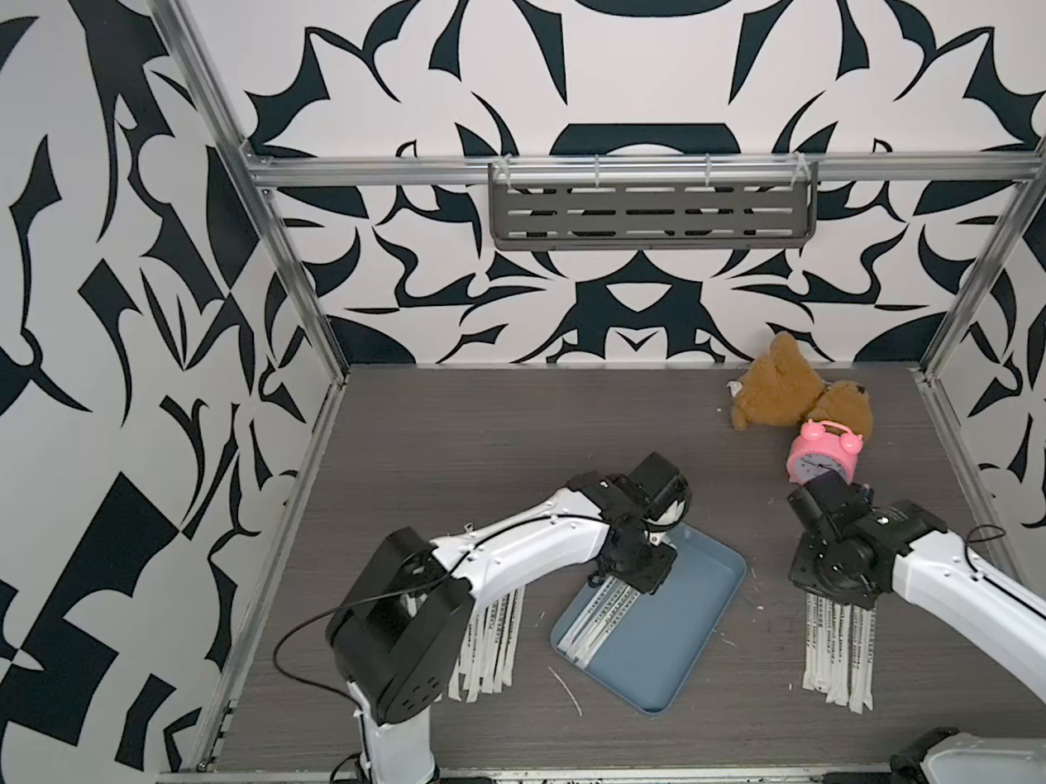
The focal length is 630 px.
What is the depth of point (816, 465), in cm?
102.3
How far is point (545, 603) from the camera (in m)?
0.91
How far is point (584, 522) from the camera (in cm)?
59.6
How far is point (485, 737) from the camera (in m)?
0.81
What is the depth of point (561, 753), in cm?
80.3
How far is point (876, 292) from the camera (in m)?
1.15
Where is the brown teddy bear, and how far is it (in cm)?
(782, 387), 107.6 cm
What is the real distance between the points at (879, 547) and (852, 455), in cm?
42.9
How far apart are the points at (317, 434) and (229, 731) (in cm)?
53.9
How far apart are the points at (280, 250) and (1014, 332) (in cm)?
121.9
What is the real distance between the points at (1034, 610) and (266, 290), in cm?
112.2
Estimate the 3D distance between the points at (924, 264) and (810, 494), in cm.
65.3
